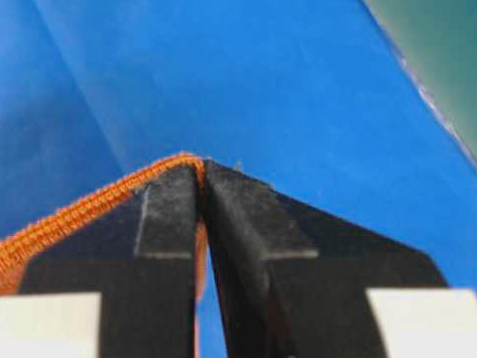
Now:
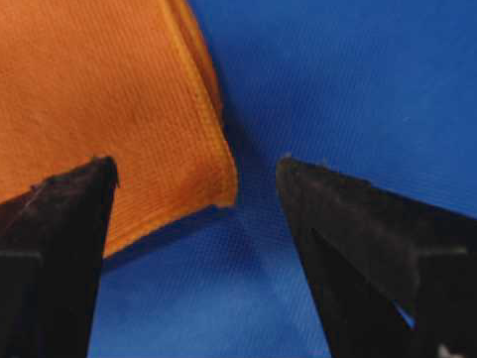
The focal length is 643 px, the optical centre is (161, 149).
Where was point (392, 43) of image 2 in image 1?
hidden
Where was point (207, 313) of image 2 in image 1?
out of view
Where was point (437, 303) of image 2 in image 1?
on the gripper
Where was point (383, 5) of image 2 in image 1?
hidden
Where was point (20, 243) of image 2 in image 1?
on the gripper
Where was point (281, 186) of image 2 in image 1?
on the gripper
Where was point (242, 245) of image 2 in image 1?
out of view
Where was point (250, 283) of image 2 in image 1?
out of view
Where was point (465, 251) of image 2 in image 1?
on the gripper
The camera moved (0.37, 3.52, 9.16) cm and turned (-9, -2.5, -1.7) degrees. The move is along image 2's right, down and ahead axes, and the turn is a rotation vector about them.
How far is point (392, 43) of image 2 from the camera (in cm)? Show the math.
Same point in image 1: hidden, so can't triangulate
Depth ≈ 22.1 cm
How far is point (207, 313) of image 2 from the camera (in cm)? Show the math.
Same point in image 1: out of view, so can't triangulate
Depth ≈ 20.3 cm
